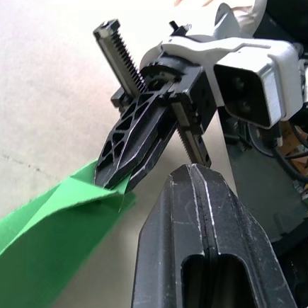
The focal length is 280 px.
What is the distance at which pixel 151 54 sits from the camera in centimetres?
20.6

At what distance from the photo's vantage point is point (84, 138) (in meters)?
0.20

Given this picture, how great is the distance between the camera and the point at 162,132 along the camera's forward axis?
0.590 ft

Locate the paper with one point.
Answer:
[27,256]

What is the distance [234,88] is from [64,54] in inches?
6.36

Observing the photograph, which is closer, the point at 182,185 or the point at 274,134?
the point at 182,185

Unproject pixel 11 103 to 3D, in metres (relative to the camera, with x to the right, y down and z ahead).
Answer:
(-0.094, -0.033, 0.187)

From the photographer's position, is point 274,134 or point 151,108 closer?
point 151,108

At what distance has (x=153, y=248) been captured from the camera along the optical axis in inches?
2.40

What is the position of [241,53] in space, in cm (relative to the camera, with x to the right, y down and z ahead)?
(5.2, -5.9, 16.2)

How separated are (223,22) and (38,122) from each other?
15.9 centimetres

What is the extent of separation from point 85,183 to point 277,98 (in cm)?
12.1

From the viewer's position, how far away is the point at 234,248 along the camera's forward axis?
0.194 ft

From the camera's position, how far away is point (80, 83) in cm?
23.8

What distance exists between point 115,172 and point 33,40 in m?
0.15

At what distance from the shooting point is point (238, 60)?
15.8 cm

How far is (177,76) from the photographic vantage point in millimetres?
184

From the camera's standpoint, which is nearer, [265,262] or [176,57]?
[265,262]
